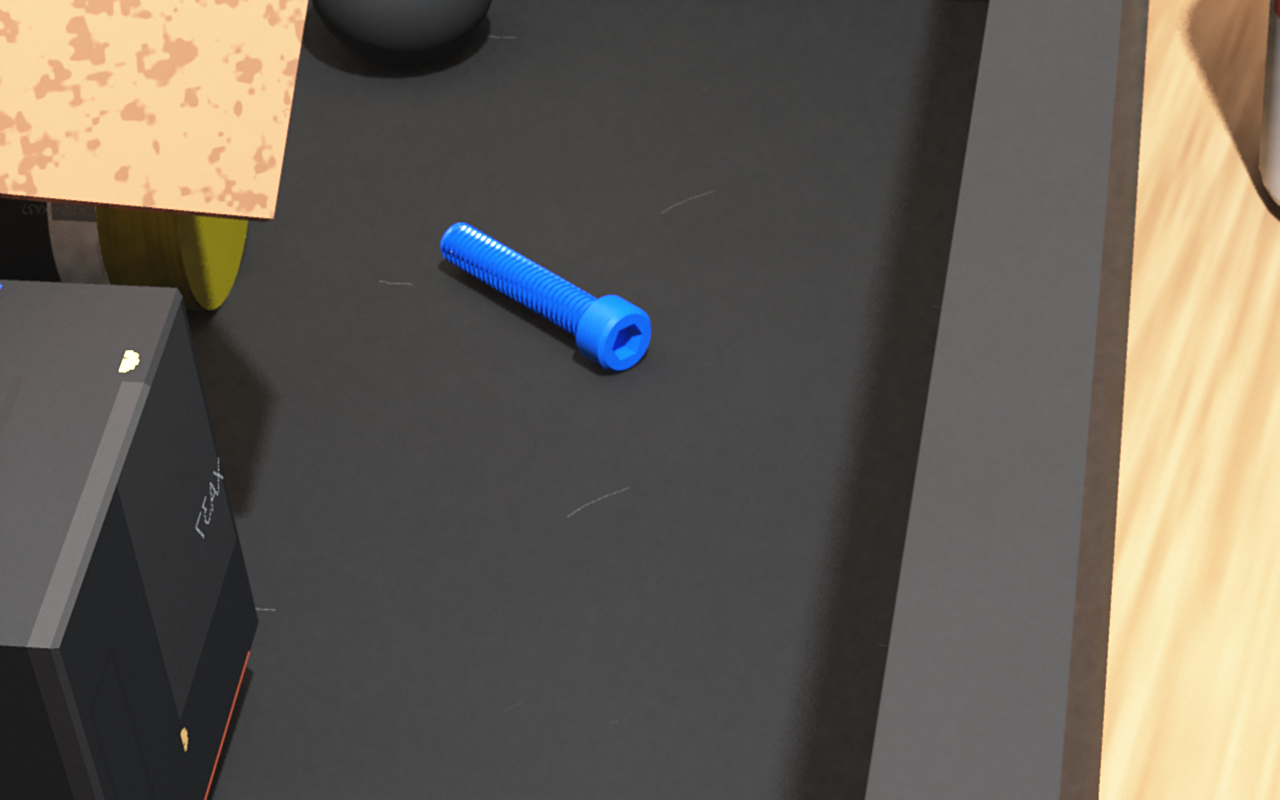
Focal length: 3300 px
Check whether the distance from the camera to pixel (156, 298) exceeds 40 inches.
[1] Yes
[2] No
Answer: [2] No
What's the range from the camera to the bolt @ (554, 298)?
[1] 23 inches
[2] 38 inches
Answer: [1] 23 inches
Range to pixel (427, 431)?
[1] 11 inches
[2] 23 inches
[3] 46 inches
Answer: [2] 23 inches
